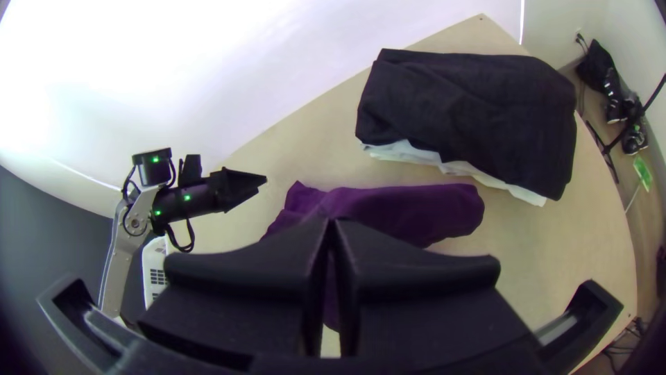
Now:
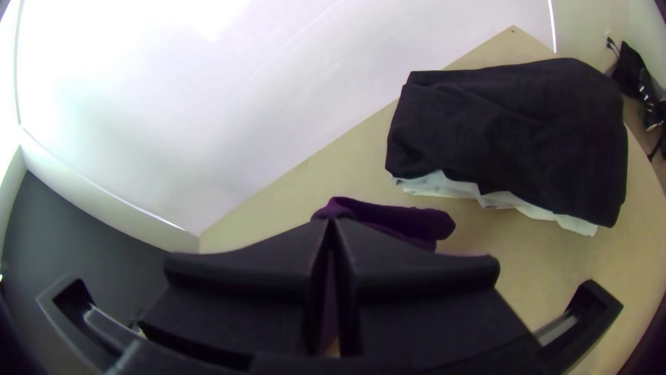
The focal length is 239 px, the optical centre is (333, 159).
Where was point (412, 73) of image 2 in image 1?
[383, 50]
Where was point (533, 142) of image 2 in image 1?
[490, 123]
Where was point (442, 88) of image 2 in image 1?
[411, 68]
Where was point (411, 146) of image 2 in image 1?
[380, 116]
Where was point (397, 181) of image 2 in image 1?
[365, 147]
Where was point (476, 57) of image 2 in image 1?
[443, 39]
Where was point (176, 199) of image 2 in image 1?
hidden
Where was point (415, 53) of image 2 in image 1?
[384, 28]
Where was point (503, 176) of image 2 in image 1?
[462, 148]
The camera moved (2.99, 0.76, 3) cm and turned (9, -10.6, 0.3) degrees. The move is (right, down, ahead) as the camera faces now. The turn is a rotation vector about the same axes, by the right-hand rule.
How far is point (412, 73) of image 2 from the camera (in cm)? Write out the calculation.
In image 1: (383, 50)
Lens distortion: too large to triangulate
Depth: about 34.9 cm
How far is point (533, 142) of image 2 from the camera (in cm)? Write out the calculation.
In image 1: (490, 123)
Lens distortion: too large to triangulate
Depth: about 16.9 cm
